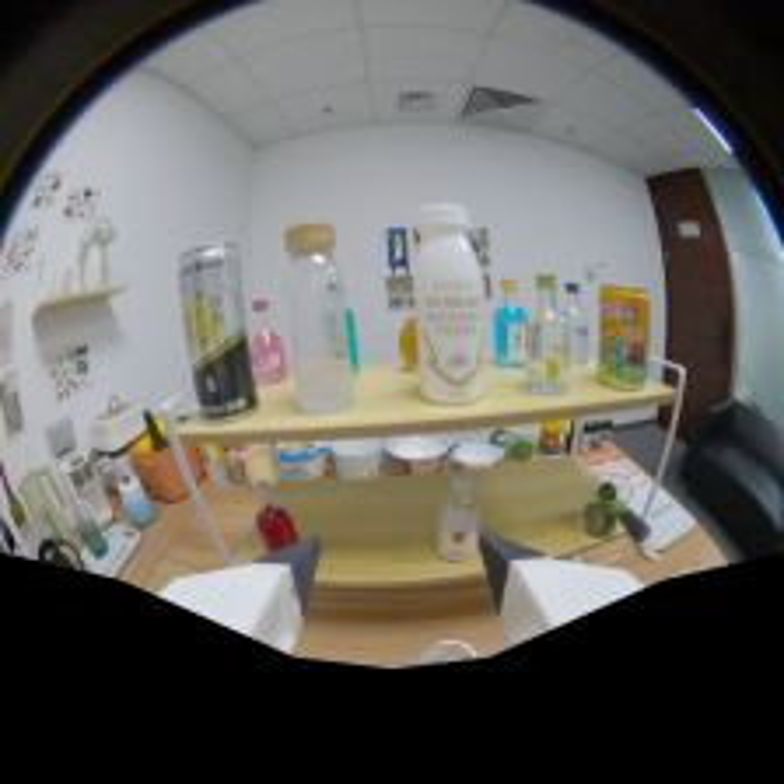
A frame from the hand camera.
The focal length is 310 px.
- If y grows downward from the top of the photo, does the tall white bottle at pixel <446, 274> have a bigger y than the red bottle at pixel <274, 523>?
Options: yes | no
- no
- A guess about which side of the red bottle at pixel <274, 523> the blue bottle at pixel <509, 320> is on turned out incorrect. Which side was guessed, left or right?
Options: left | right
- left
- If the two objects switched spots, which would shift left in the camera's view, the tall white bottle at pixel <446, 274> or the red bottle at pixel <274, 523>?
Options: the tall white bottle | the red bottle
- the tall white bottle
